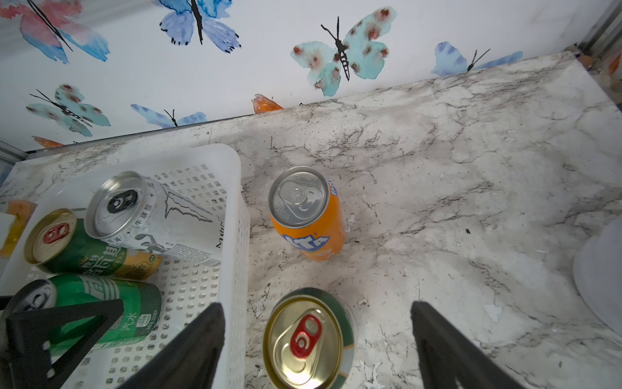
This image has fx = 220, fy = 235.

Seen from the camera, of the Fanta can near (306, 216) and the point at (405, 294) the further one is the point at (405, 294).
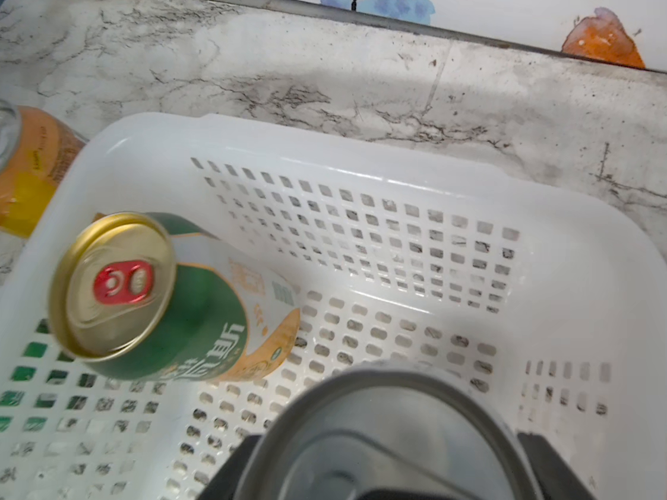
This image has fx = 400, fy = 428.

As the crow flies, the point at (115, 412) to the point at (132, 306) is 11 centimeters.
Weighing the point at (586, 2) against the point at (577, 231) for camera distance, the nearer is the point at (577, 231).
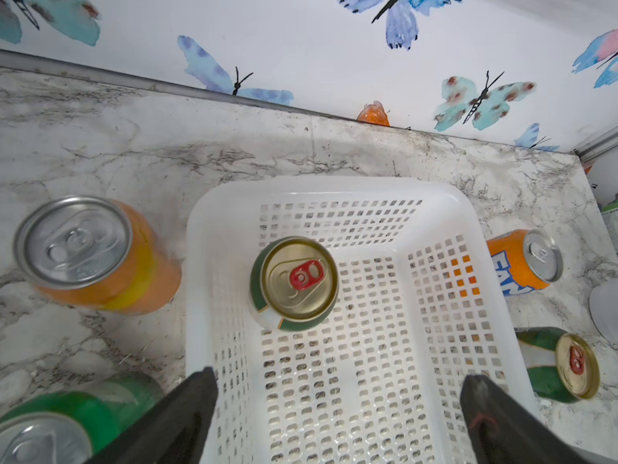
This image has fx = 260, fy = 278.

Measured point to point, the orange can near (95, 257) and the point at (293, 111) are 30 centimeters apart.
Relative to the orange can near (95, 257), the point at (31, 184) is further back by 11 centimeters.
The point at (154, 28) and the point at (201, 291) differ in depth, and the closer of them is the point at (201, 291).
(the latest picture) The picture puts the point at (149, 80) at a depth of 34 centimeters.
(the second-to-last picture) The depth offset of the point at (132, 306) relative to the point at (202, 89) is -20 centimeters.
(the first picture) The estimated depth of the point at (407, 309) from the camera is 23 centimeters.
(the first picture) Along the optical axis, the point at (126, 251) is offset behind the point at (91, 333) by 7 centimeters.
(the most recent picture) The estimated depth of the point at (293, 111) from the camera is 38 centimeters.
